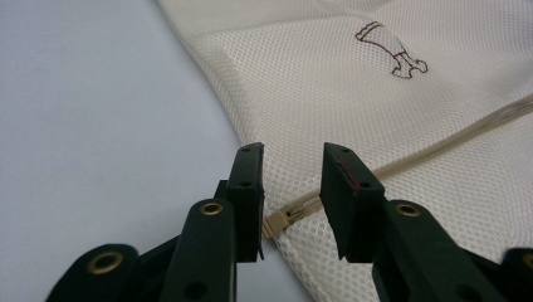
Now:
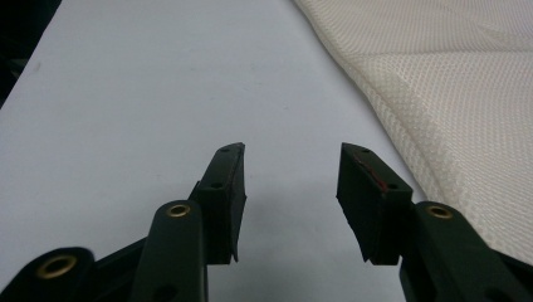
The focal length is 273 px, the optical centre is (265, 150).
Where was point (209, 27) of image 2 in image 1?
[57, 26]
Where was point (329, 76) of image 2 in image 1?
[176, 59]
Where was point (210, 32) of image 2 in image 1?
[58, 31]
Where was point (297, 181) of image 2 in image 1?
[134, 153]
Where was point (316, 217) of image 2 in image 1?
[147, 178]
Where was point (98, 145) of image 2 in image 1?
out of view
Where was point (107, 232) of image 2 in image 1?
out of view
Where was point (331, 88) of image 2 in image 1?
[176, 70]
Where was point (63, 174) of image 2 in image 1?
out of view
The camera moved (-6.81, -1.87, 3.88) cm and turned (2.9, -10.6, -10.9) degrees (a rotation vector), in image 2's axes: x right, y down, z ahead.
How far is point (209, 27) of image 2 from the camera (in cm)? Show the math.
Match in image 1: (57, 26)
Lens distortion: small
Corrected for the turn = (57, 26) rotated by (-2.9, 10.6, 10.9) degrees = (152, 26)
Disparity in x = 152 - 209 = -57 px
Pixels from centre = 152 - 265 = -113 px
Depth = (focal length · move right - pixels from centre · move ahead) / disparity = (273 · (-6.81) - (-113) · 3.88) / (-57) = (-1859.13 - (-438.44)) / (-57) = -1420.69 / (-57) = 24.9 cm
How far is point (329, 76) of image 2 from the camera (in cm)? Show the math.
Match in image 1: (176, 59)
Lens distortion: small
Corrected for the turn = (176, 59) rotated by (-2.9, 10.6, 10.9) degrees = (246, 67)
Disparity in x = 246 - 329 = -83 px
Pixels from centre = 246 - 265 = -19 px
Depth = (focal length · move right - pixels from centre · move ahead) / disparity = (273 · (-6.81) - (-19) · 3.88) / (-83) = (-1859.13 - (-73.72)) / (-83) = -1785.41 / (-83) = 21.5 cm
